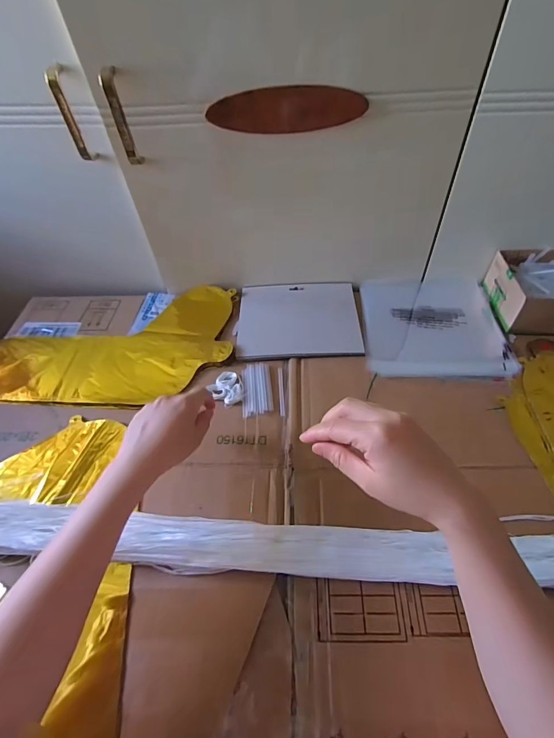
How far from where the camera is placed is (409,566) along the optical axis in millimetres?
371

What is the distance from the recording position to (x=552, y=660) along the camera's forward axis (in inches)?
9.81

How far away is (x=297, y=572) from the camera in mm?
384

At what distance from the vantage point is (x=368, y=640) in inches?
13.80

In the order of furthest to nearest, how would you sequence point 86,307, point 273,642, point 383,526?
point 86,307, point 383,526, point 273,642

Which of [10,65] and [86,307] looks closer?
[86,307]

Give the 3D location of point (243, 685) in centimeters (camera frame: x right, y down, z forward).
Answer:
(-3.0, 28.2, 33.8)

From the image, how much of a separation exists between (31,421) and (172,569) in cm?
29.1

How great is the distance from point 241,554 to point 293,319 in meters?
0.361

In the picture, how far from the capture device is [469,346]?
1.817 feet

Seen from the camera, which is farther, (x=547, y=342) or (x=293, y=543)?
(x=547, y=342)

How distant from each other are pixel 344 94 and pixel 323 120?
0.117 ft

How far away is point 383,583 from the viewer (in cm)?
37.3

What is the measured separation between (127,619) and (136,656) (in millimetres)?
33

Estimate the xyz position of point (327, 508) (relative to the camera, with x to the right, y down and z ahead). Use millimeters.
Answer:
(57, 156, 420)

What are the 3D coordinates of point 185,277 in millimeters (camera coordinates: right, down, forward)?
(-164, -166, 673)

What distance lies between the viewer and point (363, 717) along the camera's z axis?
0.321 metres

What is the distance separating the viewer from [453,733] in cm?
31.1

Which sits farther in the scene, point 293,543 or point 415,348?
point 415,348

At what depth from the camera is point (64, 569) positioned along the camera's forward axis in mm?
289

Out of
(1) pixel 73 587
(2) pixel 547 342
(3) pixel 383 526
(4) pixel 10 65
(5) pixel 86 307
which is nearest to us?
(1) pixel 73 587

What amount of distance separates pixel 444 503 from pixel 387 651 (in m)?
0.190

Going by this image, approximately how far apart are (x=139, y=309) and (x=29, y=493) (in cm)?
33.0
